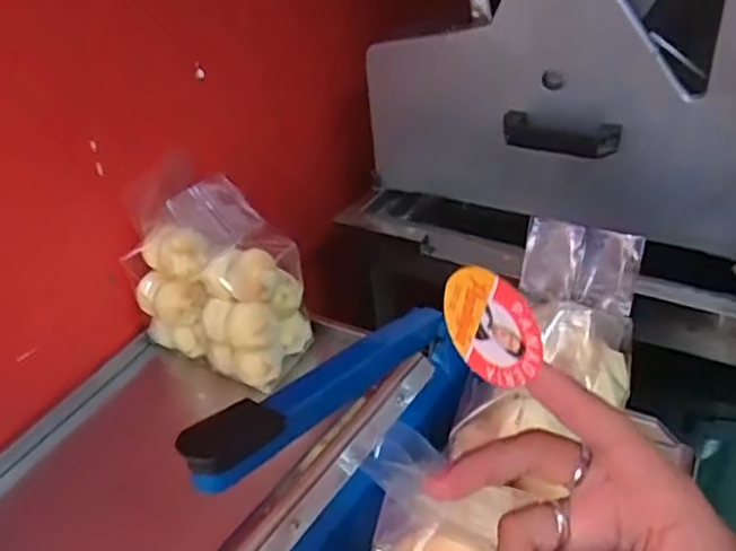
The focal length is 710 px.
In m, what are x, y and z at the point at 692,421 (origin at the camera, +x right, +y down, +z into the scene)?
(0.453, 0.204, 0.994)

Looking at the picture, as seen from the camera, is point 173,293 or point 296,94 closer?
point 173,293

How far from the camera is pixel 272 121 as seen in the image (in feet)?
4.201

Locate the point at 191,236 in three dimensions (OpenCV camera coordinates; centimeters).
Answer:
(-18.1, -4.0, 72.9)

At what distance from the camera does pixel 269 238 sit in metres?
0.748

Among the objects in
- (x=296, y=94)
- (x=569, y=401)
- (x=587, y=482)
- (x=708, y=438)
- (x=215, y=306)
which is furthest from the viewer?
(x=296, y=94)

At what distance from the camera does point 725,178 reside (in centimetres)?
83.6

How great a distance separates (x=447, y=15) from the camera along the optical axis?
999 mm

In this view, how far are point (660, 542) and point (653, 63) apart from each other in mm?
599

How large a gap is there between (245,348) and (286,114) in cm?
63.9

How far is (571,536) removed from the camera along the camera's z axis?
0.279m

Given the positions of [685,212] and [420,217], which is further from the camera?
[420,217]

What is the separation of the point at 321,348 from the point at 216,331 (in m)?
0.135

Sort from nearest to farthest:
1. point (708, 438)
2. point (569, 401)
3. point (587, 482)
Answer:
1. point (569, 401)
2. point (587, 482)
3. point (708, 438)

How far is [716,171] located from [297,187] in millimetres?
690

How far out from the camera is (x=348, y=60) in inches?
45.00

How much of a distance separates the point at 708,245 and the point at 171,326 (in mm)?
615

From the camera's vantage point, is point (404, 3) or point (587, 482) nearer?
point (587, 482)

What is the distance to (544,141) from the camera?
809mm

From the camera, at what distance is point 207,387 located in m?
0.799

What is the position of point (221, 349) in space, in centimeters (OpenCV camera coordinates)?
(-15.3, 7.7, 74.6)

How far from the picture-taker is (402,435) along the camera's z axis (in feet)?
1.824

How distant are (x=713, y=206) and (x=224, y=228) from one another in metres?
0.536
